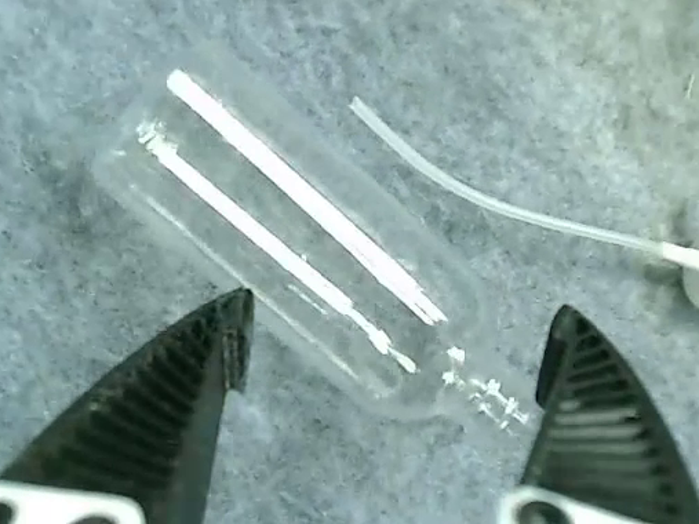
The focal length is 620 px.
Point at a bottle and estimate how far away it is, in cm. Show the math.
Pixel: (213, 159)
Endpoints: (138, 98), (519, 425)
Size in the image = √((519 − 138)² + (425 − 98)²) = 502 px
Real size ≈ 13.4 cm
Depth = focal length × real size / size in the image = 620 × 13.4 / 502 = 16.5 cm
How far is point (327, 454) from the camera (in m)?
0.165
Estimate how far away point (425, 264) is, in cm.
16.8
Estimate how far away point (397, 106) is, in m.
0.168
